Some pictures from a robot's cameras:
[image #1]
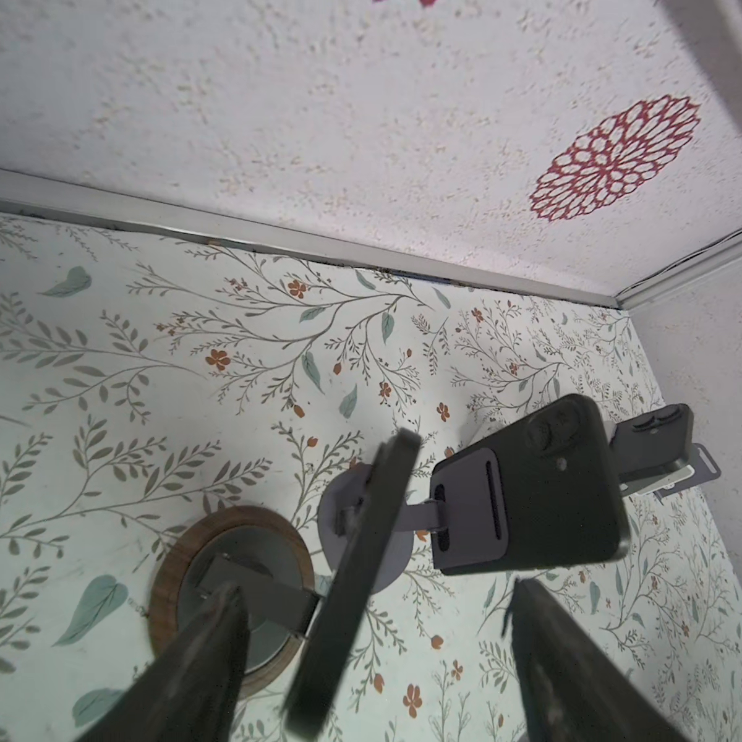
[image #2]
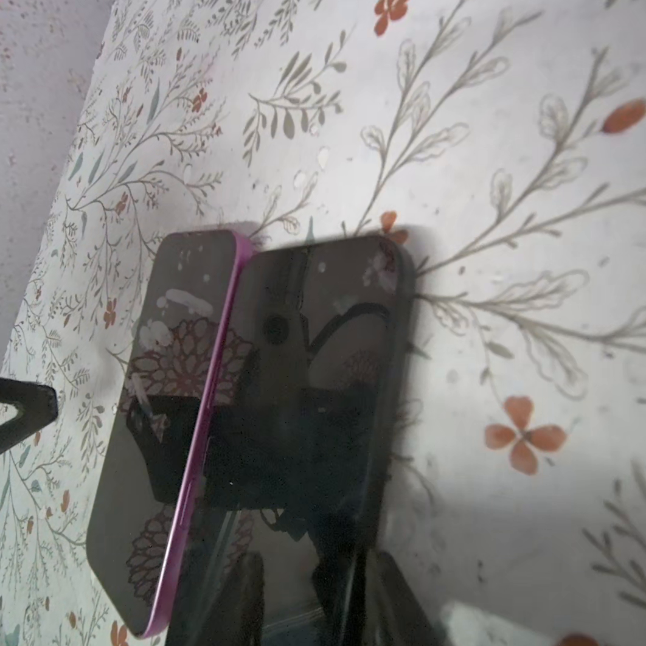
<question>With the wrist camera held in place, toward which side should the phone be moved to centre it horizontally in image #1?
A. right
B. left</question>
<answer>B. left</answer>
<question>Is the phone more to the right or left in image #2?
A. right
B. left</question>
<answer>B. left</answer>
